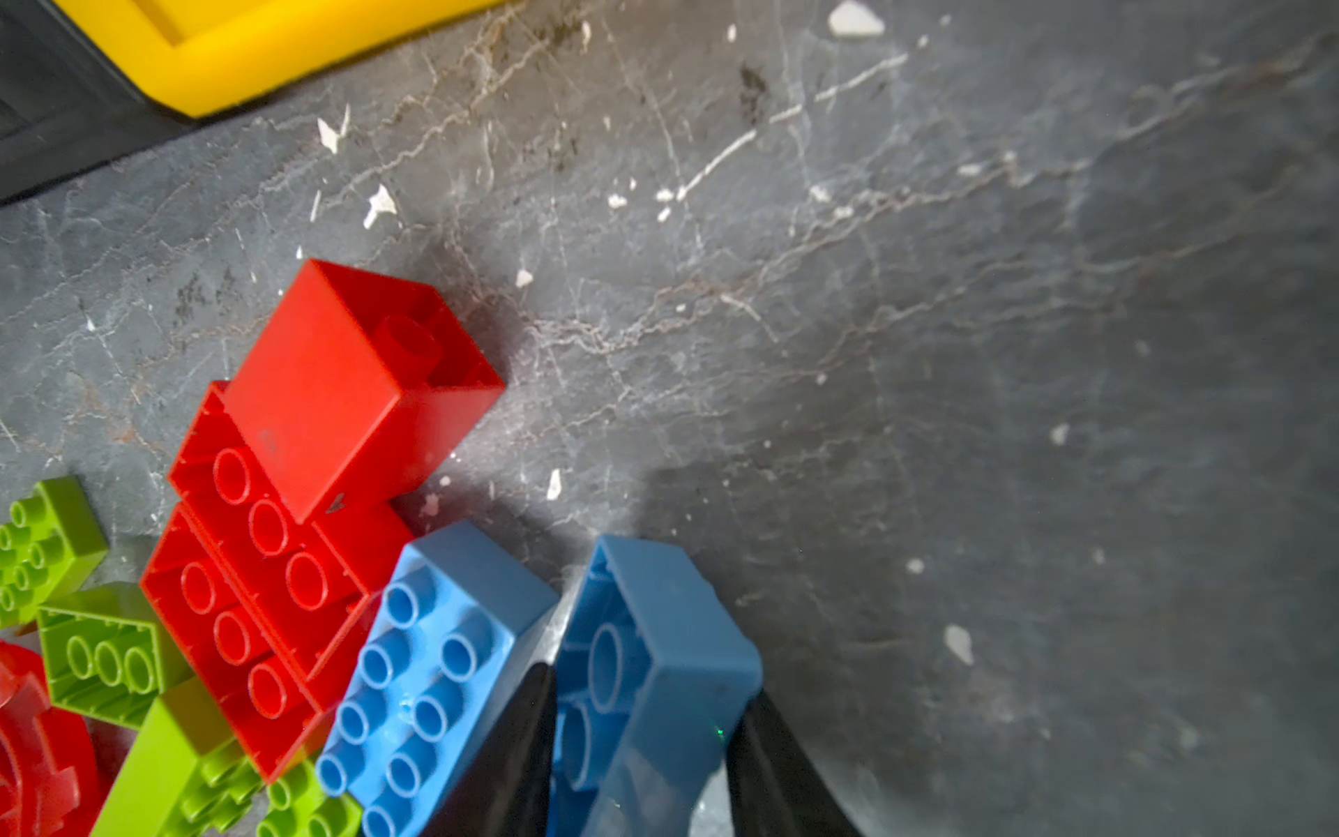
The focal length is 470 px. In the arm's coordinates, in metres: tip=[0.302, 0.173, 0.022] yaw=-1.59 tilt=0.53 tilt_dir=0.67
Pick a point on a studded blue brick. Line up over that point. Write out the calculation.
Studded blue brick: pixel (657, 664)
Spot straight below the gripper: (654, 656)
Gap right in the image: about 0.011 m
Gap up in the image: about 0.018 m
Image right, in the arm's axes = (cos(yaw), sin(yaw)) = (cos(-1.59), sin(-1.59)) = (-0.019, -1.000)
Image up, in the arm's axes = (-sin(yaw), cos(yaw)) = (1.000, -0.019)
Move = gap right * image right + gap up * image up = 0.011 * (-0.019, -1.000) + 0.018 * (1.000, -0.019) = (0.018, -0.011) m
New position = tip + move = (0.302, 0.173) + (0.018, -0.011) = (0.320, 0.162) m
Length of the move = sqrt(0.018^2 + (-0.011)^2) = 0.021 m
Lined up before moving (within 0.02 m)? 0.021 >= 0.02, so no
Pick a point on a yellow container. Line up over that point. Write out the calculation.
Yellow container: pixel (206, 54)
Spot straight below the gripper: (654, 656)
Gap right in the image: about -0.074 m
Gap up in the image: about 0.115 m
Image right, in the arm's axes = (cos(yaw), sin(yaw)) = (cos(-1.59), sin(-1.59)) = (-0.019, -1.000)
Image up, in the arm's axes = (-sin(yaw), cos(yaw)) = (1.000, -0.019)
Move = gap right * image right + gap up * image up = -0.074 * (-0.019, -1.000) + 0.115 * (1.000, -0.019) = (0.116, 0.072) m
New position = tip + move = (0.302, 0.173) + (0.116, 0.072) = (0.418, 0.245) m
Length of the move = sqrt(0.116^2 + 0.072^2) = 0.137 m
Lined up before moving (within 0.02 m)? 0.137 >= 0.02, so no
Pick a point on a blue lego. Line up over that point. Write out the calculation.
Blue lego: pixel (462, 612)
Spot straight below the gripper: (654, 656)
Gap right in the image: about -0.035 m
Gap up in the image: about 0.013 m
Image right, in the arm's axes = (cos(yaw), sin(yaw)) = (cos(-1.59), sin(-1.59)) = (-0.019, -1.000)
Image up, in the arm's axes = (-sin(yaw), cos(yaw)) = (1.000, -0.019)
Move = gap right * image right + gap up * image up = -0.035 * (-0.019, -1.000) + 0.013 * (1.000, -0.019) = (0.014, 0.035) m
New position = tip + move = (0.302, 0.173) + (0.014, 0.035) = (0.316, 0.208) m
Length of the move = sqrt(0.014^2 + 0.035^2) = 0.038 m
Lined up before moving (within 0.02 m)? 0.038 >= 0.02, so no
